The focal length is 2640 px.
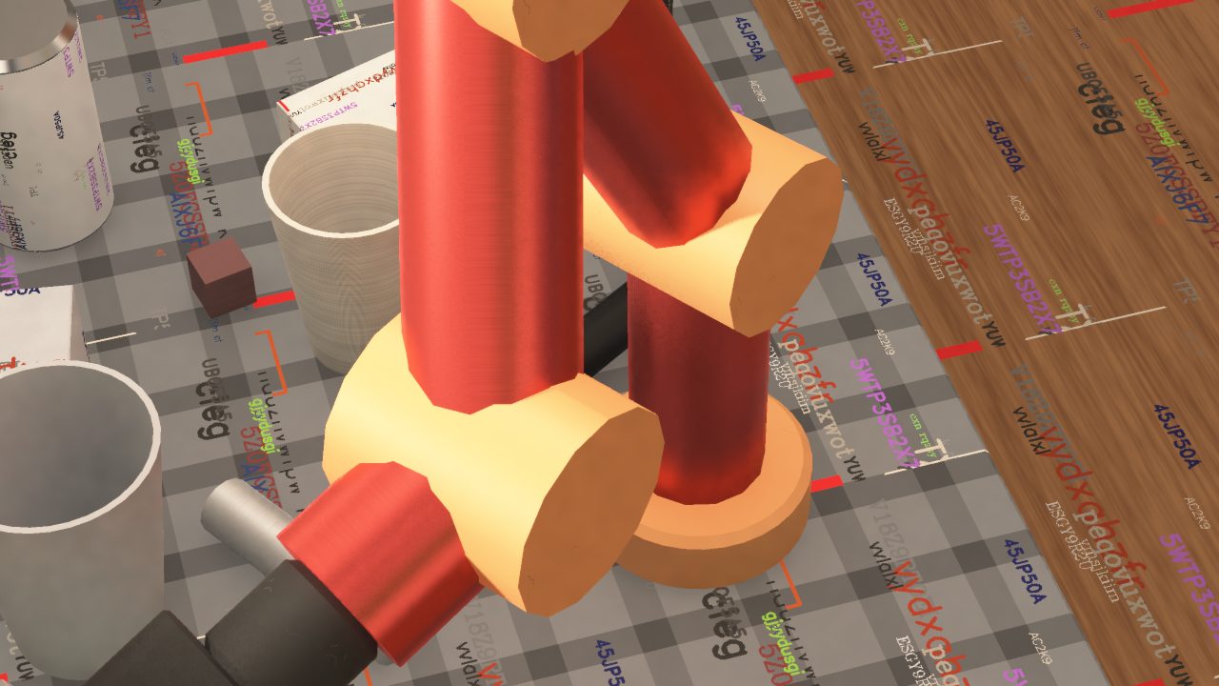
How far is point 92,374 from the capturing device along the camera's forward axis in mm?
1081

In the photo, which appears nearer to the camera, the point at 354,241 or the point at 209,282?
the point at 354,241

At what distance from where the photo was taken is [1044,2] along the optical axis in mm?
2404

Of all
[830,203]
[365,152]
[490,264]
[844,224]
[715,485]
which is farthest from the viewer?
[844,224]

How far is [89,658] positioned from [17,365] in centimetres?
13.1

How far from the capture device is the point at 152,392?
4.018 feet

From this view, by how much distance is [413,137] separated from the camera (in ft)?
2.695

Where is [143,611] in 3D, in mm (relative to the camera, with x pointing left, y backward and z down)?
(194, -1098, 111)

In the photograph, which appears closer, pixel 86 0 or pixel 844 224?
pixel 844 224

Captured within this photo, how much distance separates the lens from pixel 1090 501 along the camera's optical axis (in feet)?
6.561

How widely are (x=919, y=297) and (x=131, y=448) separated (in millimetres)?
1148

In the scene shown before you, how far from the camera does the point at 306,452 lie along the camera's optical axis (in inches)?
47.18

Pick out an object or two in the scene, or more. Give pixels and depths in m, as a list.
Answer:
- cube (221, 277): 1.242 m

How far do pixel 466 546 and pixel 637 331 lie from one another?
0.817 ft

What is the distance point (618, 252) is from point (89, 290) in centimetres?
35.1

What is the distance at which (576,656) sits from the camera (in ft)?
3.667

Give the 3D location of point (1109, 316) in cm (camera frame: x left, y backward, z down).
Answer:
(-40.4, -213.2, -2.1)

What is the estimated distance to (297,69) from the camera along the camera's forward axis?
138.0 cm
